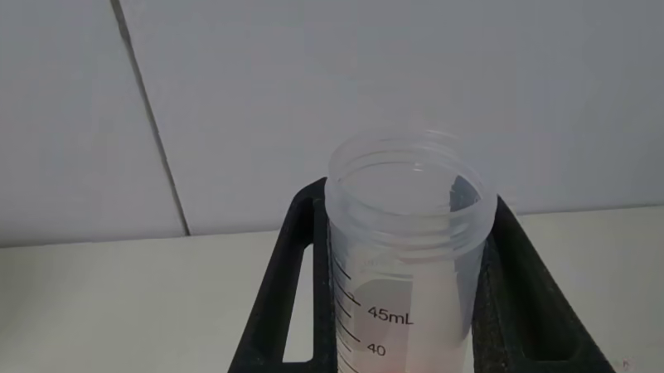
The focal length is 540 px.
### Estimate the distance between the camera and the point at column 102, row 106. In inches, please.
13.9

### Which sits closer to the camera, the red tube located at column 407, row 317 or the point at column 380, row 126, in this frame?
red tube located at column 407, row 317

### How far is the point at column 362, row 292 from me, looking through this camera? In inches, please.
4.1

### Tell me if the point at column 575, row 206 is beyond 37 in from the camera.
nope

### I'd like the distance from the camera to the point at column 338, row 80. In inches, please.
13.5

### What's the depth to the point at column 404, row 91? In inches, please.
13.7

